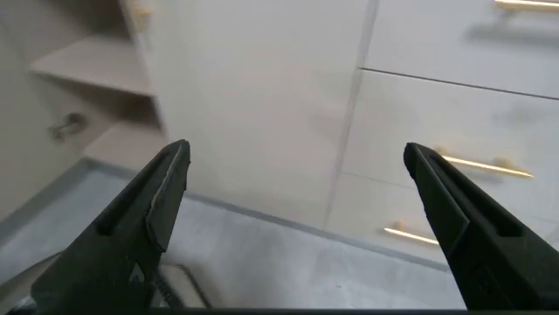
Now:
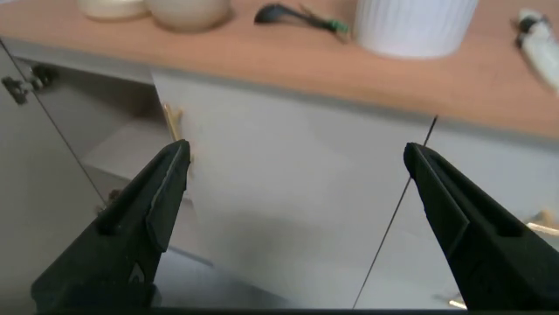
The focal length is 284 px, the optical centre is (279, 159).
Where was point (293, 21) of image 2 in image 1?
out of view
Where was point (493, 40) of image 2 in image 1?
out of view
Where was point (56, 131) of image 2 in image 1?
out of view
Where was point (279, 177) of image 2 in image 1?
[237, 19]
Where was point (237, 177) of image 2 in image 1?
[193, 34]
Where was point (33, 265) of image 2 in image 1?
out of view
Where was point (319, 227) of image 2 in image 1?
[286, 93]
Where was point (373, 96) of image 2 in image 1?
out of view
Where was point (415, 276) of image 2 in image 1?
[392, 143]
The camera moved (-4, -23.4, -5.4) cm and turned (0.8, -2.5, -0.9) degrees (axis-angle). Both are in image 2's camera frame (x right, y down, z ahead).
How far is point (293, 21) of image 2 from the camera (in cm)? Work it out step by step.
In image 1: out of view, so can't triangulate
Estimated depth ≈ 47.2 cm
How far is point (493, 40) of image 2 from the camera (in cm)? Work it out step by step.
In image 1: out of view, so can't triangulate
Estimated depth ≈ 42.3 cm
